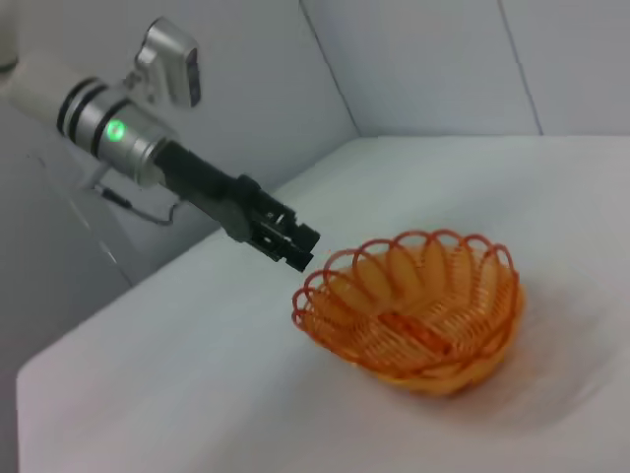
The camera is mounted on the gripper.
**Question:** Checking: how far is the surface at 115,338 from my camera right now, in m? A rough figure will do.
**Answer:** 0.71 m or so.

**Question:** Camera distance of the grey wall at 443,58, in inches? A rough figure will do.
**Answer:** It's 27 in away.

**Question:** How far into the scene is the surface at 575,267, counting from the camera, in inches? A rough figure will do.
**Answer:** Roughly 16 in from the viewpoint.

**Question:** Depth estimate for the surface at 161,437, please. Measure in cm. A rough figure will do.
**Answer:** Around 48 cm.

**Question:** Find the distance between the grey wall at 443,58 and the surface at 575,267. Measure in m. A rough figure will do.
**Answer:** Roughly 0.36 m in a straight line.

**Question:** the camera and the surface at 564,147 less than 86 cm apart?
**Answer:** yes

